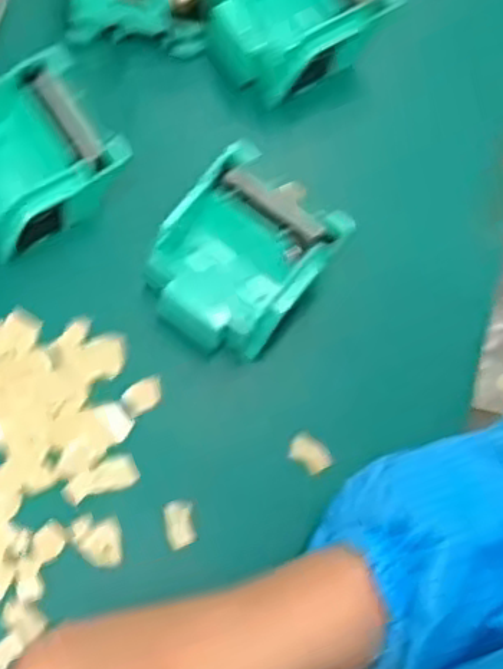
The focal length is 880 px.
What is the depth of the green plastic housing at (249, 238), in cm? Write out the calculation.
Endpoints: (294, 183), (181, 338)
True size ≈ 9.4 cm
Apparent size = sqrt((294 - 181)^2 + (338 - 183)^2) = 192 px
Distance from the camera = focal length * true size / apparent size = 880 * 9.4 / 192 = 43.1 cm
